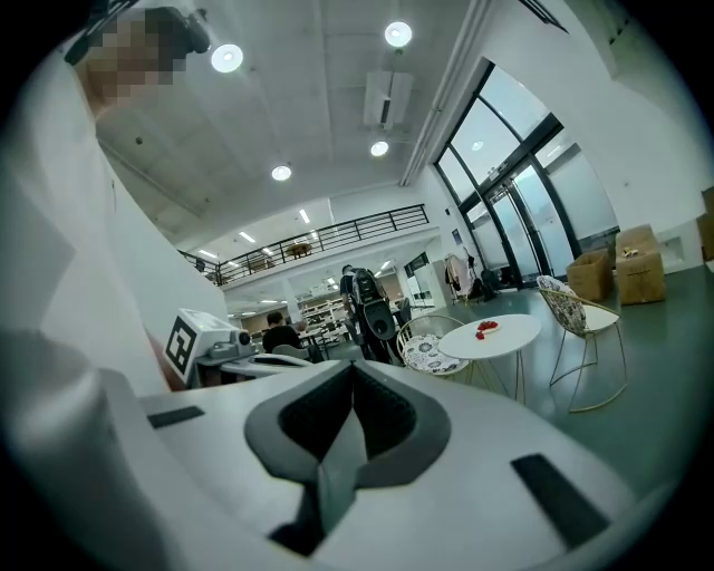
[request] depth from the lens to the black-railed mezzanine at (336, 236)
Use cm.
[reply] About 538.7 cm.
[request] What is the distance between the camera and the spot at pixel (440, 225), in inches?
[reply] About 200.0 in.
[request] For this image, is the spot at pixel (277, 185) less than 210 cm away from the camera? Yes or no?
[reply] No.
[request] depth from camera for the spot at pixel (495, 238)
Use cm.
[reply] About 350.3 cm.
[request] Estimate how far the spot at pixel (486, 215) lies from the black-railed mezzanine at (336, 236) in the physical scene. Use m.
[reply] About 4.431 m.
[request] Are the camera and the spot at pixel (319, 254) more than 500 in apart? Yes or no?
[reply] No.
